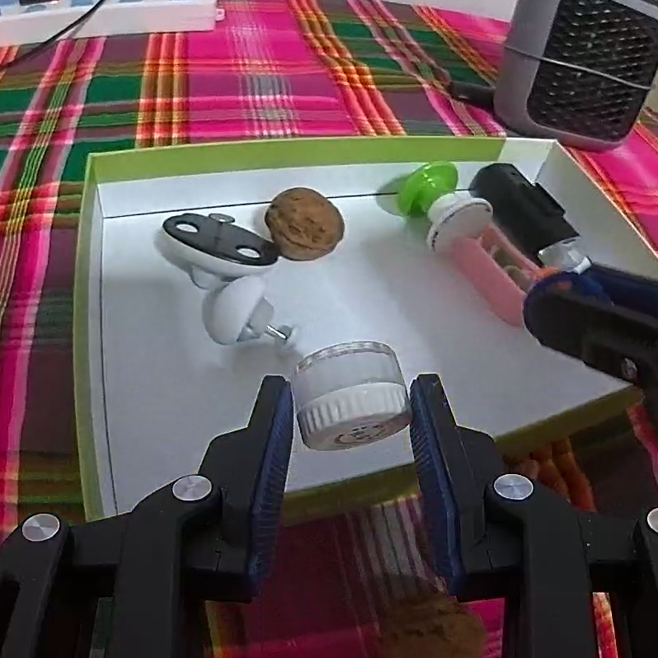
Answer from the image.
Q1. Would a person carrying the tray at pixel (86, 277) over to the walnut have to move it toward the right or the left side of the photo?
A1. right

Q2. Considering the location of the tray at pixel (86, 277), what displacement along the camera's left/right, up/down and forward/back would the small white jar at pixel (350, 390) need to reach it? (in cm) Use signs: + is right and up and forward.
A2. [-9.0, +2.3, +4.9]

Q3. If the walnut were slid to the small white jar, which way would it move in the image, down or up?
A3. down

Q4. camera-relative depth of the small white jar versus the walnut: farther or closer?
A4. closer

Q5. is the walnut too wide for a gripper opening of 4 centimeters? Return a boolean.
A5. False

